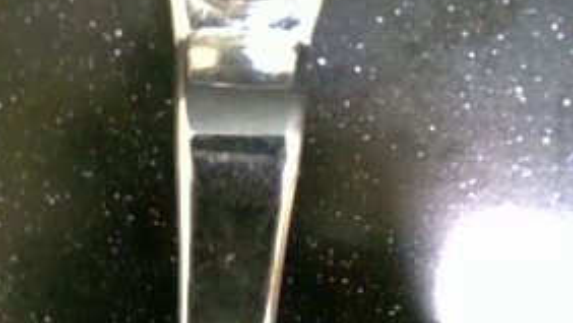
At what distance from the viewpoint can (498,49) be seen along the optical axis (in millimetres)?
94

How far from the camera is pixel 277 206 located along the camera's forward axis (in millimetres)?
85

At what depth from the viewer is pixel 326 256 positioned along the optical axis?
94 mm

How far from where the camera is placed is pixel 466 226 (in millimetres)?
96

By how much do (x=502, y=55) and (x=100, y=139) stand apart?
0.182 feet

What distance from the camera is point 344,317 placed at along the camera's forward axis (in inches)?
3.76

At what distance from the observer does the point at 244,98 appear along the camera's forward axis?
8.5cm

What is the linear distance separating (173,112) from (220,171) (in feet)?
0.038

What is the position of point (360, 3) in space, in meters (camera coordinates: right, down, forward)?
(0.010, -0.021, 0.092)

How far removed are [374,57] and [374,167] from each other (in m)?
0.015

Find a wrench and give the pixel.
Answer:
[236,277]

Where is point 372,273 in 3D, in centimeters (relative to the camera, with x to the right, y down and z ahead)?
(1.2, 1.6, 9.5)

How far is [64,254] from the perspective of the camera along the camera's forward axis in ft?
0.297

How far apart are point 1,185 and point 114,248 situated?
0.018m

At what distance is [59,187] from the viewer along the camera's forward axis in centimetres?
8.9
